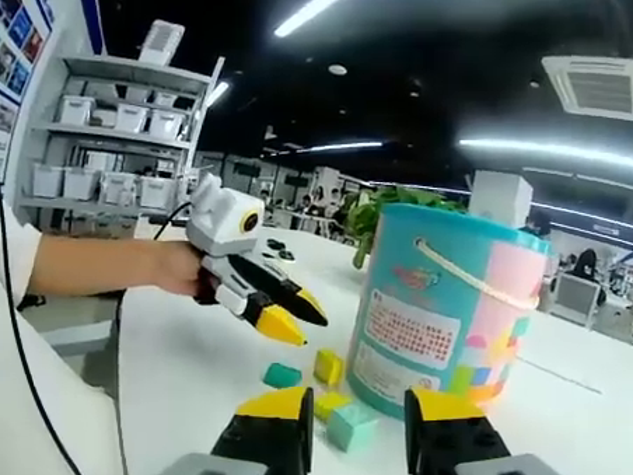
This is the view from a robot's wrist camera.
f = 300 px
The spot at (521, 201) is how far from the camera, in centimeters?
462.5 cm
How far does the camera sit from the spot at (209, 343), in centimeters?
32.8 cm
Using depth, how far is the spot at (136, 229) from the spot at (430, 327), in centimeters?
107.9 cm
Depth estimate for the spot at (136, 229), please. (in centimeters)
96.4 cm
